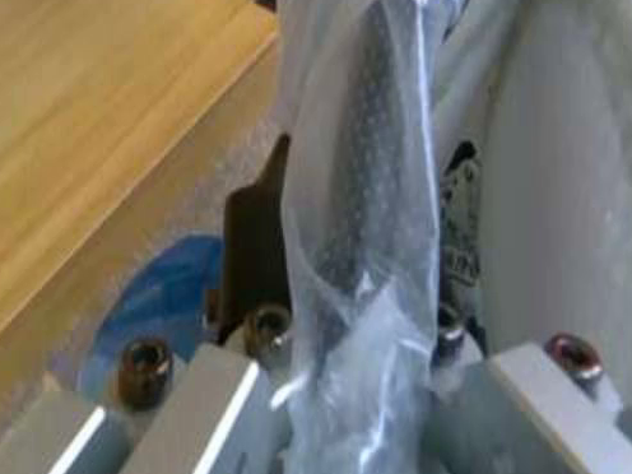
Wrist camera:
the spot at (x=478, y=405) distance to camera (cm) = 9.7
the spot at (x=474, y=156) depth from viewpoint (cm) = 15.8
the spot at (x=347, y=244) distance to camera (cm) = 11.4
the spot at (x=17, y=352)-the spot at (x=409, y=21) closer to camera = spot at (x=409, y=21)
